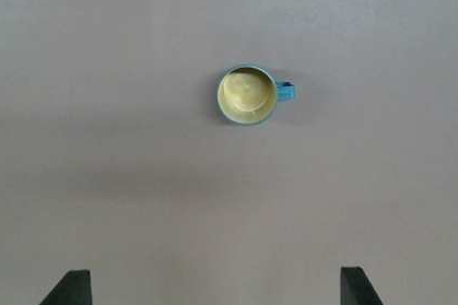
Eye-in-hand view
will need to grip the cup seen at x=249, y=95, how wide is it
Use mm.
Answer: Somewhere near 91 millimeters.
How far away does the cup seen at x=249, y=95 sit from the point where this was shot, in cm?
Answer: Maybe 63.7 centimeters.
